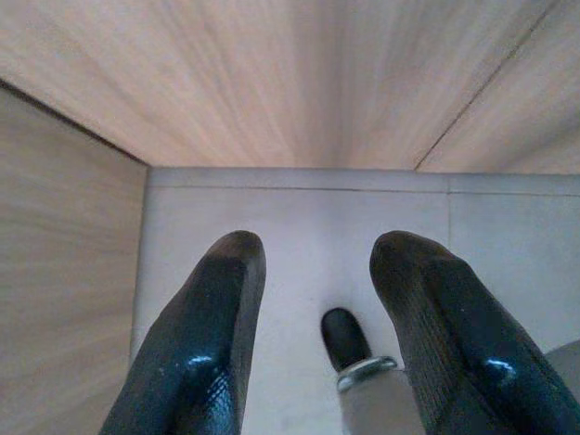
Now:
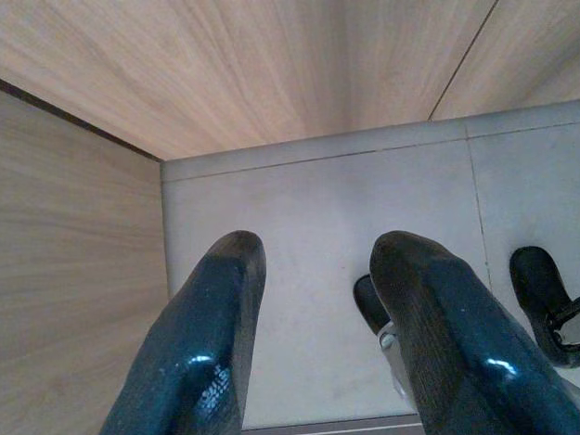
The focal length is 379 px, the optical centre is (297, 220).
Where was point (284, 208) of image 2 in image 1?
[263, 231]
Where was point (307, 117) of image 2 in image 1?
[297, 150]
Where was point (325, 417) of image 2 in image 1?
out of view
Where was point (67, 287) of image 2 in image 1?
[29, 285]
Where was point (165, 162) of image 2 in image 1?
[152, 168]
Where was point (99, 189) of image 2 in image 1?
[80, 189]
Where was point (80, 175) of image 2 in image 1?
[62, 174]
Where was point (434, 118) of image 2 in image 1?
[420, 169]
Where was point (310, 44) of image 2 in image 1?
[306, 92]
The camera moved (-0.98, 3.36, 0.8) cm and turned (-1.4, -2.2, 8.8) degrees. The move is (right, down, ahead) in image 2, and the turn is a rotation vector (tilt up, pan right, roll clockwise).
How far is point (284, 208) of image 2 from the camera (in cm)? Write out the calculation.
Match in image 1: (263, 231)
Lens distortion: small
With the camera's turn undone = (263, 231) rotated by (1.4, 2.2, -8.8) degrees = (279, 226)
Shift in y = 226 - 208 = 18 px
Pixels from centre = 226 - 220 = 6 px
Depth = (focal length * move down - pixels from centre * move ahead) / shift = (379 * 3.36 - 6 * 0.8) / 18 = (1273.44 - 4.8) / 18 = 1268.64 / 18 = 70.5 cm
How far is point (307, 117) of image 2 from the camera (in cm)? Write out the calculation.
Match in image 1: (297, 150)
Lens distortion: small
With the camera's turn undone = (297, 150) rotated by (1.4, 2.2, -8.8) degrees = (300, 140)
Shift in y = 140 - 117 = 23 px
Pixels from centre = 140 - 220 = -80 px
Depth = (focal length * move down - pixels from centre * move ahead) / shift = (379 * 3.36 - (-80) * 0.8) / 23 = (1273.44 - (-64)) / 23 = 1337.44 / 23 = 58.1 cm
